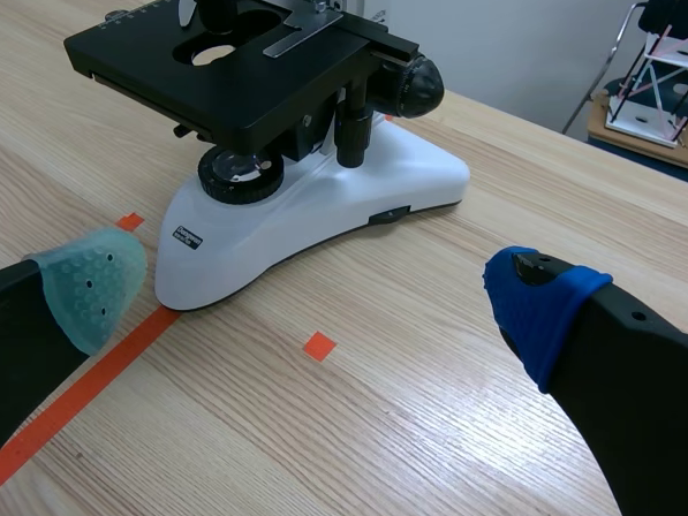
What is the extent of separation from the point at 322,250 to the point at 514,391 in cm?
19.6

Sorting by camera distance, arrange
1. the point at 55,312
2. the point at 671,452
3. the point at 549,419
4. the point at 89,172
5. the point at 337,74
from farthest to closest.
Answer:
the point at 89,172 → the point at 549,419 → the point at 337,74 → the point at 55,312 → the point at 671,452

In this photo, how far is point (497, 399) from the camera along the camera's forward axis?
333mm

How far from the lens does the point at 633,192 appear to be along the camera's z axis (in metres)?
0.480

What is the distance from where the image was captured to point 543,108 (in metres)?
1.477

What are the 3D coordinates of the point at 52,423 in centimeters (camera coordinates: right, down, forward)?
(-19.7, 11.2, 30.4)

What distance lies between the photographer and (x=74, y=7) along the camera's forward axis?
0.665m

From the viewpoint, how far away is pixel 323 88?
10.04 inches

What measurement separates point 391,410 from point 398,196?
0.606 ft

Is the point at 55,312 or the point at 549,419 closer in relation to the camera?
the point at 55,312

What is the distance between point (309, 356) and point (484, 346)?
13.9cm

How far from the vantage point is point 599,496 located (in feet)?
0.969

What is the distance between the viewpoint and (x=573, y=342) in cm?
9.0

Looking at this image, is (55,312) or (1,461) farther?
(1,461)

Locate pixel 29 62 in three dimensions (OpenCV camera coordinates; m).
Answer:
(-0.403, -0.250, 0.570)

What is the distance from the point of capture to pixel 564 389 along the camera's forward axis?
9.4 cm

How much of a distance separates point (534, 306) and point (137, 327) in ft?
1.073

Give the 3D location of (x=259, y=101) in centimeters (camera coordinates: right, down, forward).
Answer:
(-4.3, -7.9, 22.7)

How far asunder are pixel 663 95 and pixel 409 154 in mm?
1069

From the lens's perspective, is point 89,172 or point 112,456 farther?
point 89,172

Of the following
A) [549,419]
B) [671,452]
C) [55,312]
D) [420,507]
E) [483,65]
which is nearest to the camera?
[671,452]

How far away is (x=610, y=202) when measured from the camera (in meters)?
0.468

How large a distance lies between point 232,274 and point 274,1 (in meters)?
0.192
